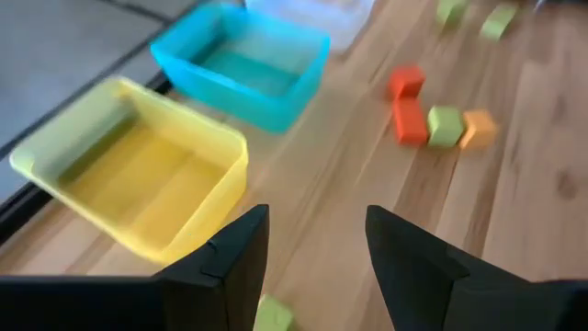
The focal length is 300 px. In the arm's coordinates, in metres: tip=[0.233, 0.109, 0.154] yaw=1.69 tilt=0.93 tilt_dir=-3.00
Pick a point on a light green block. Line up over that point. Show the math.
Light green block: at (274, 315)
Going straight down, the gripper lands at: (314, 300)
Gap right in the image ~ -0.033 m
Gap up in the image ~ -0.012 m
Image right, in the arm's axes = (cos(yaw), sin(yaw)) = (cos(1.69), sin(1.69)) = (-0.119, 0.993)
Image up, in the arm's axes = (-sin(yaw), cos(yaw)) = (-0.993, -0.119)
Move = gap right * image right + gap up * image up = -0.033 * (-0.119, 0.993) + (-0.012) * (-0.993, -0.119) = (0.016, -0.031) m
Target = tip + move = (0.233, 0.109) + (0.016, -0.031) = (0.249, 0.078) m
Length of the move = sqrt(0.016**2 + (-0.031)**2) = 0.035 m
Lined up before the move (within 0.02 m)? 0.035 >= 0.02, so no
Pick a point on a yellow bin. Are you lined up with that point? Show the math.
Yellow bin: at (138, 175)
Going straight down, the gripper lands at: (314, 300)
Gap right in the image ~ -0.187 m
Gap up in the image ~ 0.127 m
Image right, in the arm's axes = (cos(yaw), sin(yaw)) = (cos(1.69), sin(1.69)) = (-0.119, 0.993)
Image up, in the arm's axes = (-sin(yaw), cos(yaw)) = (-0.993, -0.119)
Move = gap right * image right + gap up * image up = -0.187 * (-0.119, 0.993) + 0.127 * (-0.993, -0.119) = (-0.104, -0.201) m
Target = tip + move = (0.233, 0.109) + (-0.104, -0.201) = (0.129, -0.092) m
Length of the move = sqrt((-0.104)**2 + (-0.201)**2) = 0.226 m
Lined up (within 0.02 m)? 0.226 >= 0.02, so no
